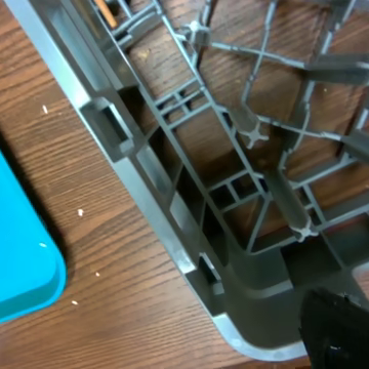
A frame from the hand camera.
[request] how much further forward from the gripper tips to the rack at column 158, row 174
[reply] 9.1 cm
